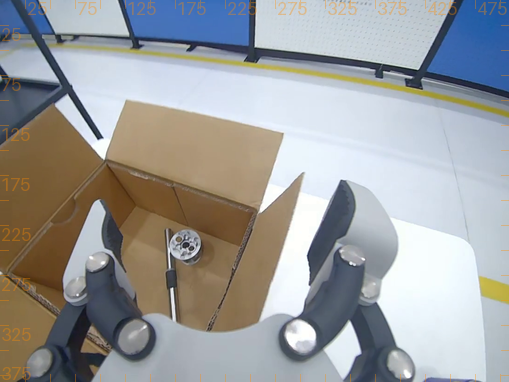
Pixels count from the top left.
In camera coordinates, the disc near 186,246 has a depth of 437 mm.
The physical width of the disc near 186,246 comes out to 64 mm.
